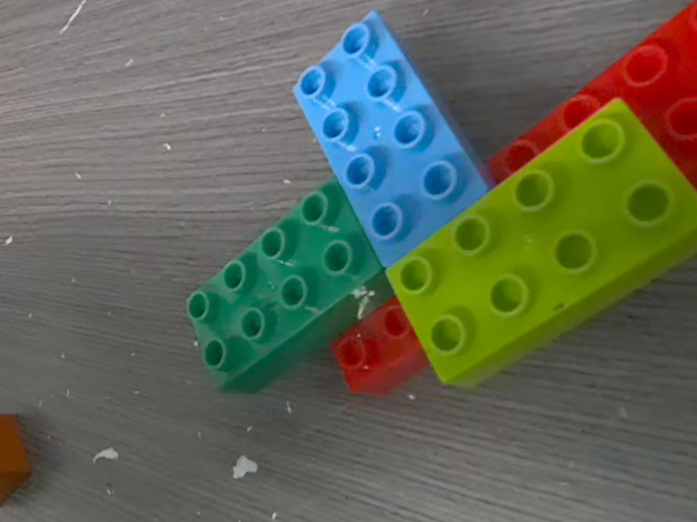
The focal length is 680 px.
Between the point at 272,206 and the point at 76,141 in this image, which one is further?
the point at 76,141

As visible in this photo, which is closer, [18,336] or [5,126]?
[18,336]

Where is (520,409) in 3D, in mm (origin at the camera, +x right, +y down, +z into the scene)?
(45, 39, 198)

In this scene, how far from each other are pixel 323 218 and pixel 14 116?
26.4 cm

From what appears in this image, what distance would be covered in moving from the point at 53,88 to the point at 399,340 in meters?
0.26

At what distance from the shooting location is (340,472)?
22.2 cm

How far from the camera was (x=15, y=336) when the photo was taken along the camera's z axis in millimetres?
331

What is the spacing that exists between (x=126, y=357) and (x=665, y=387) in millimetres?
201

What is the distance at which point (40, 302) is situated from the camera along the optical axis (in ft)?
1.06

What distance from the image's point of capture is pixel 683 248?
0.16 m

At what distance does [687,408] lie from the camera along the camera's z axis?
179mm

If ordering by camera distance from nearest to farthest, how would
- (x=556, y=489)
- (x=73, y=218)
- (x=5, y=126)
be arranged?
(x=556, y=489) → (x=73, y=218) → (x=5, y=126)

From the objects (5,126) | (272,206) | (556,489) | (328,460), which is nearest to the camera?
(556,489)

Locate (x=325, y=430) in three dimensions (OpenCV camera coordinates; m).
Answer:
(-0.010, 0.053, 0.227)

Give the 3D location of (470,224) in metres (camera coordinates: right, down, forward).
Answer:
(0.027, -0.008, 0.171)

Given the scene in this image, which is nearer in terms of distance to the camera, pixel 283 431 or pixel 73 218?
pixel 283 431

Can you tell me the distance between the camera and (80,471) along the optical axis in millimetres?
287

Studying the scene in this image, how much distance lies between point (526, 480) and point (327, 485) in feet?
0.21

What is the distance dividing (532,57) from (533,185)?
0.06 m

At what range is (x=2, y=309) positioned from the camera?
13.46 inches

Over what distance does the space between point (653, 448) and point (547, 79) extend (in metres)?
0.10

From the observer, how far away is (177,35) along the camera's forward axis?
0.991 ft

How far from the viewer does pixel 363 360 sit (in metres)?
0.20
